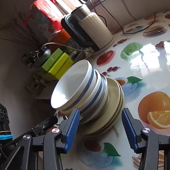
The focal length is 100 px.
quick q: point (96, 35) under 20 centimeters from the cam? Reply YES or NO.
NO
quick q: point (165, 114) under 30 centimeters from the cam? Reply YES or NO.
YES
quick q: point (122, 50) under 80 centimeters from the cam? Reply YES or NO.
YES
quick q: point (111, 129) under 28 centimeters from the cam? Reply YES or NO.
YES
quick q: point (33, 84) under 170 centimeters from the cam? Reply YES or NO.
YES
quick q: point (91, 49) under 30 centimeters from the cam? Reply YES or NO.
NO
